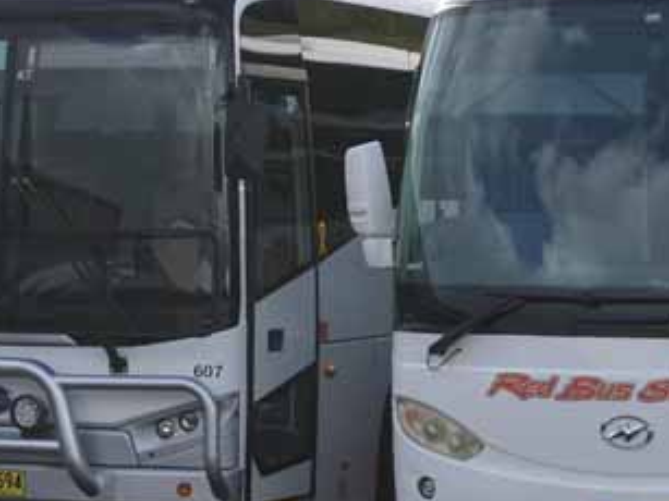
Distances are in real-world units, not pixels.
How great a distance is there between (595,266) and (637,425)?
0.73 meters

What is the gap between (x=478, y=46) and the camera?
12035 mm

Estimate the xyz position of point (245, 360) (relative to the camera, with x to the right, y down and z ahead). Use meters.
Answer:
(-0.44, 0.54, 12.77)

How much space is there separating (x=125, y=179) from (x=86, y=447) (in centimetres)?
133

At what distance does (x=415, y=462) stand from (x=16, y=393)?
2156mm

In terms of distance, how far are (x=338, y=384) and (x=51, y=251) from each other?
1.92 metres

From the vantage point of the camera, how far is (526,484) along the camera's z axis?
37.9 ft

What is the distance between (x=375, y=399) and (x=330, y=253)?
1.03 meters

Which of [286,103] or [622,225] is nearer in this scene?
[622,225]

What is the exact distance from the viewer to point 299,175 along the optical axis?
13671 mm

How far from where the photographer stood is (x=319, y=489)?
13676mm

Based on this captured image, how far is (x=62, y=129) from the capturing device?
1301cm

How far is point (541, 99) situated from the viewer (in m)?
11.8

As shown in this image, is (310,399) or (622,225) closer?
(622,225)

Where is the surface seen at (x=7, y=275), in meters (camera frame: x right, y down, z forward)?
(-1.62, 0.12, 12.90)

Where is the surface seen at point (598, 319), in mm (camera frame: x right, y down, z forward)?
(1170, 305, 11440)

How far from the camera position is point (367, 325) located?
14.4m

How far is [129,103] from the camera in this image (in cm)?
1294

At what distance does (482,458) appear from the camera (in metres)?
11.7

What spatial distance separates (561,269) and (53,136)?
9.53 feet
